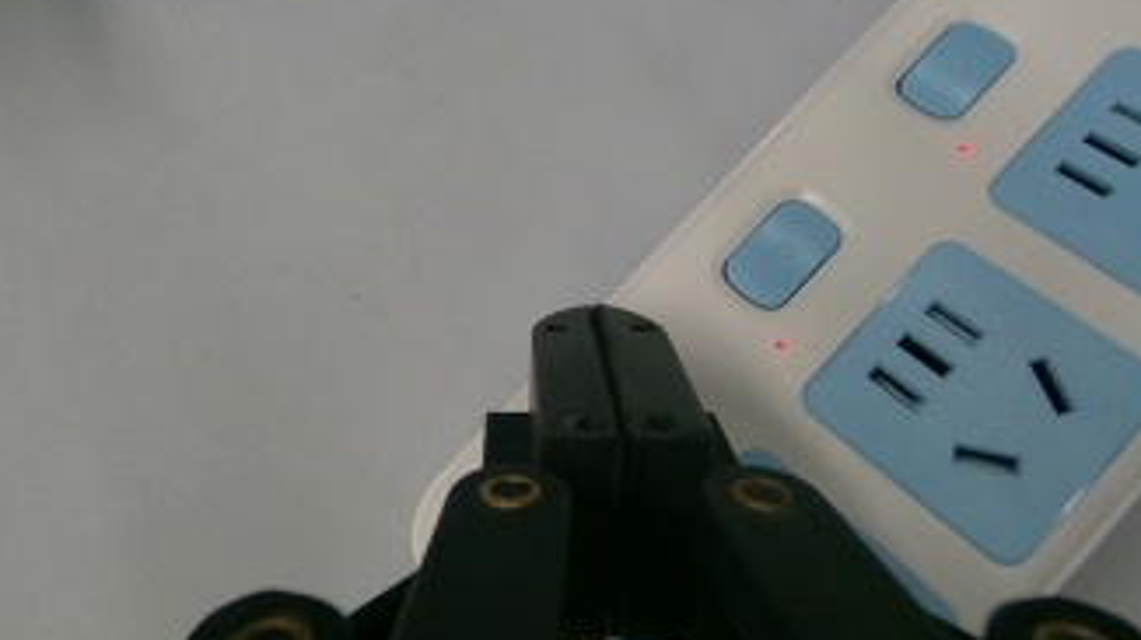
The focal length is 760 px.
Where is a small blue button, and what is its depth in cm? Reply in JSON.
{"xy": [964, 57], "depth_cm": 12.1}
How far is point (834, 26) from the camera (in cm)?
16.0
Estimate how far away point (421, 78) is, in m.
0.184
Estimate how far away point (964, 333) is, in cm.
10.6
